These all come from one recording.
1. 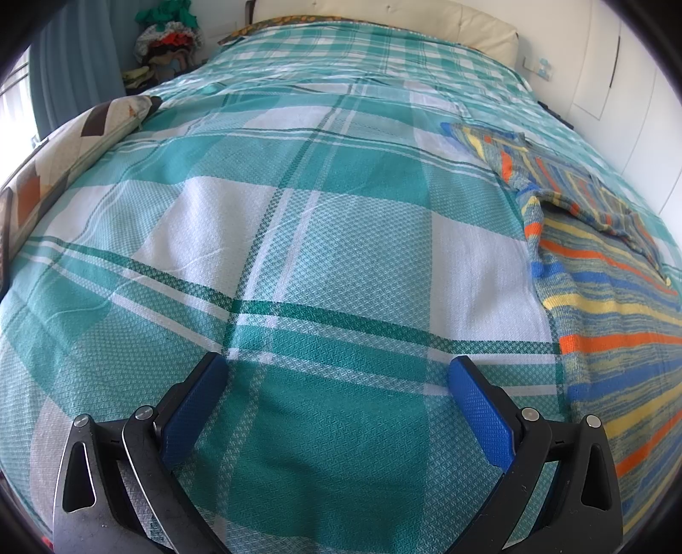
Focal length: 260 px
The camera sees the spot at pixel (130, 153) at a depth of 0.198 m.
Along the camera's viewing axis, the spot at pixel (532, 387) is 0.083 m out.
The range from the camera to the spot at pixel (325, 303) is 0.102 m.
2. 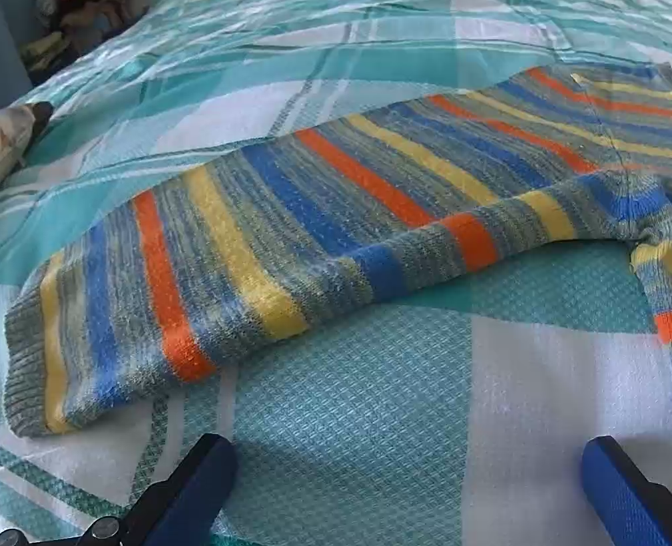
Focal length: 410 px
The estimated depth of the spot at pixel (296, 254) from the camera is 0.123 m.
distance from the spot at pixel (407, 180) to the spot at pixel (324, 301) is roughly 0.060 m
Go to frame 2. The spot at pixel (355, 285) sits 0.109 m from the camera.
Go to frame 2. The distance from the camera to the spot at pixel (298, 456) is 0.087 m.
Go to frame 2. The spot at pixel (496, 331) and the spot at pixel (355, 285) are 0.039 m apart.
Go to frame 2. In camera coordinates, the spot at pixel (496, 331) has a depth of 0.099 m.
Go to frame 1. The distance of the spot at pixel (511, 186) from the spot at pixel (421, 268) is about 0.134 m.
